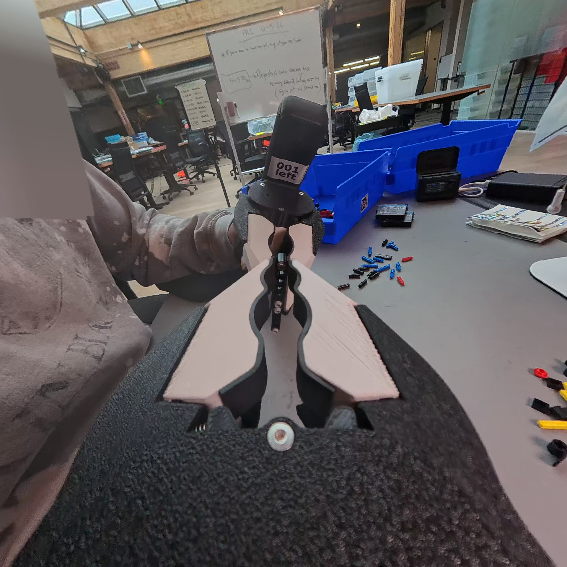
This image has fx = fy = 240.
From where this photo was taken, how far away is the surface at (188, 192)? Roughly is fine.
471cm.
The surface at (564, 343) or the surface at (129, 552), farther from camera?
The surface at (564, 343).
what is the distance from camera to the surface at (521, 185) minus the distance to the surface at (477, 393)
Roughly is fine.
24cm.
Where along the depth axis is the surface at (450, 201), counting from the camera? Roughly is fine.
49cm.
